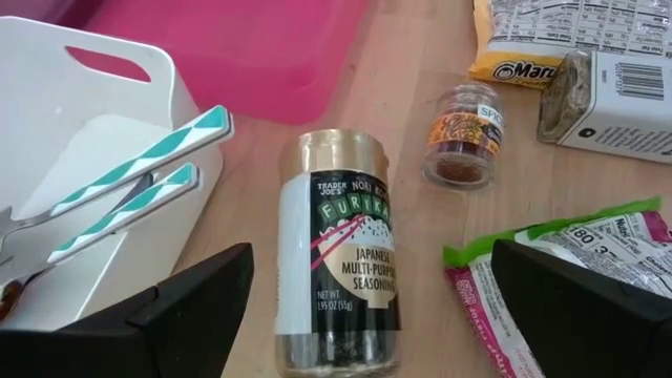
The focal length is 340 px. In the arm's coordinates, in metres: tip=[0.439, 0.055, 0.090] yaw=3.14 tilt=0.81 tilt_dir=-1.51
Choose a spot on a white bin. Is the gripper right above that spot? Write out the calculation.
White bin: pixel (63, 137)
Going straight down, the gripper lands at: (369, 276)
Offset right in the image ≈ -0.215 m
Offset up in the image ≈ 0.113 m
Image right, in the arm's axes = (cos(yaw), sin(yaw)) = (cos(3.14), sin(3.14)) = (-1.000, 0.002)
Image up, in the arm's axes = (-sin(yaw), cos(yaw)) = (-0.002, -1.000)
Move = offset right × image right + offset up × image up = -0.215 × (-1.000, 0.002) + 0.113 × (-0.002, -1.000) = (0.215, -0.113) m
Goal = tip + move = (0.439, 0.055) + (0.215, -0.113) = (0.654, -0.058) m
Distance to move = √(0.215² + (-0.113)²) = 0.243 m
Lined up (within 0.02 m)? 0.243 ≥ 0.02, so no
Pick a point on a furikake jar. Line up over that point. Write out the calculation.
Furikake jar: pixel (341, 252)
Going straight down, the gripper lands at: (369, 276)
Offset right in the image ≈ -0.012 m
Offset up in the image ≈ 0.009 m
Image right, in the arm's axes = (cos(yaw), sin(yaw)) = (cos(3.14), sin(3.14)) = (-1.000, 0.002)
Image up, in the arm's axes = (-sin(yaw), cos(yaw)) = (-0.002, -1.000)
Move = offset right × image right + offset up × image up = -0.012 × (-1.000, 0.002) + 0.009 × (-0.002, -1.000) = (0.012, -0.009) m
Goal = tip + move = (0.439, 0.055) + (0.012, -0.009) = (0.451, 0.046) m
Distance to move = √(0.012² + (-0.009)²) = 0.015 m
Lined up before moving (within 0.02 m)? 0.015 < 0.02, so yes
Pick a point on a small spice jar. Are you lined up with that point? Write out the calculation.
Small spice jar: pixel (461, 137)
Going straight down, the gripper lands at: (369, 276)
Offset right in the image ≈ 0.052 m
Offset up in the image ≈ 0.075 m
Image right, in the arm's axes = (cos(yaw), sin(yaw)) = (cos(3.14), sin(3.14)) = (-1.000, 0.002)
Image up, in the arm's axes = (-sin(yaw), cos(yaw)) = (-0.002, -1.000)
Move = offset right × image right + offset up × image up = 0.052 × (-1.000, 0.002) + 0.075 × (-0.002, -1.000) = (-0.052, -0.075) m
Goal = tip + move = (0.439, 0.055) + (-0.052, -0.075) = (0.387, -0.020) m
Distance to move = √((-0.052)² + (-0.075)²) = 0.091 m
Lined up (within 0.02 m)? 0.091 ≥ 0.02, so no
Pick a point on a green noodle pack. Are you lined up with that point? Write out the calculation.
Green noodle pack: pixel (588, 252)
Going straight down, the gripper lands at: (369, 276)
Offset right in the image ≈ 0.104 m
Offset up in the image ≈ 0.012 m
Image right, in the arm's axes = (cos(yaw), sin(yaw)) = (cos(3.14), sin(3.14)) = (-1.000, 0.002)
Image up, in the arm's axes = (-sin(yaw), cos(yaw)) = (-0.002, -1.000)
Move = offset right × image right + offset up × image up = 0.104 × (-1.000, 0.002) + 0.012 × (-0.002, -1.000) = (-0.104, -0.012) m
Goal = tip + move = (0.439, 0.055) + (-0.104, -0.012) = (0.335, 0.043) m
Distance to move = √((-0.104)² + (-0.012)²) = 0.105 m
Lined up (within 0.02 m)? 0.105 ≥ 0.02, so no
